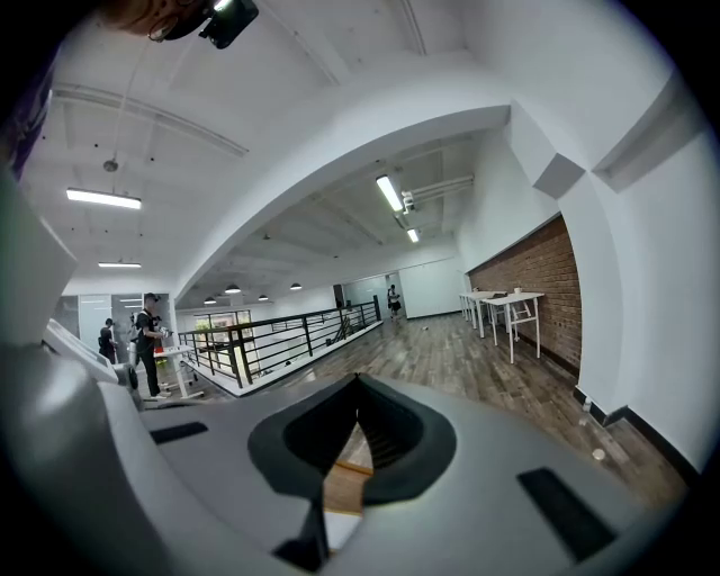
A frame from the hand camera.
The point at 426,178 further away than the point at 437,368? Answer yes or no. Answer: yes
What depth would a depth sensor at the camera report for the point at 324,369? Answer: It's roughly 9.0 feet from the lens.
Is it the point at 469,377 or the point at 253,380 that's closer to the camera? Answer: The point at 469,377, I think.
